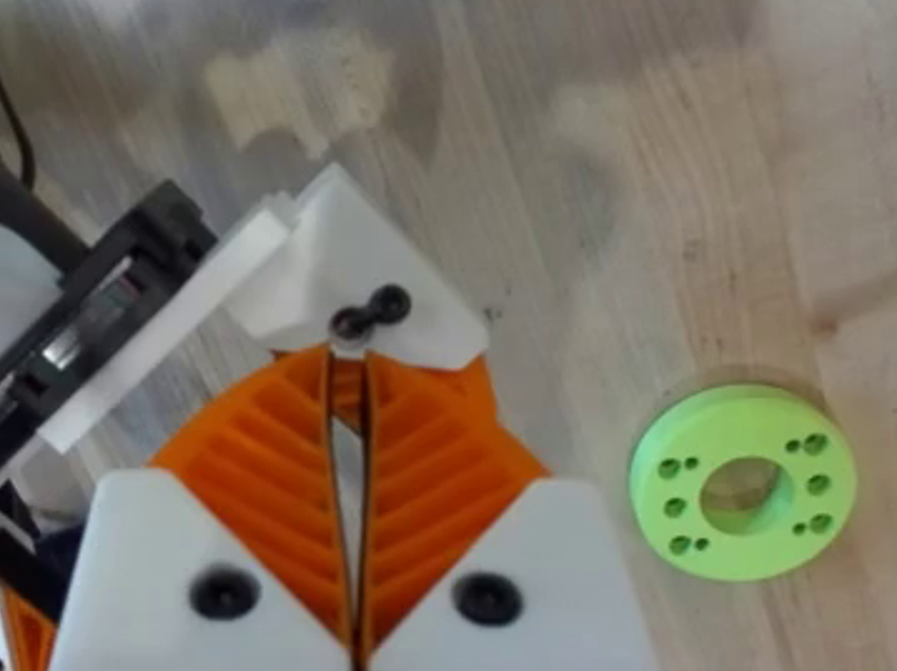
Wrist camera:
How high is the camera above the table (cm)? ~36.9 cm
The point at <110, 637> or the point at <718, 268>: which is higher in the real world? the point at <110, 637>
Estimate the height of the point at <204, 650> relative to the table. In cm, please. ~29.6 cm
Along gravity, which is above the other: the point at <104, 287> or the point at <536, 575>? the point at <536, 575>
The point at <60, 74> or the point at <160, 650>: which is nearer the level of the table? the point at <60, 74>
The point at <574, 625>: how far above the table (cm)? ~29.1 cm
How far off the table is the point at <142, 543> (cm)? ~28.1 cm
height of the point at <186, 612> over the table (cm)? ~29.1 cm
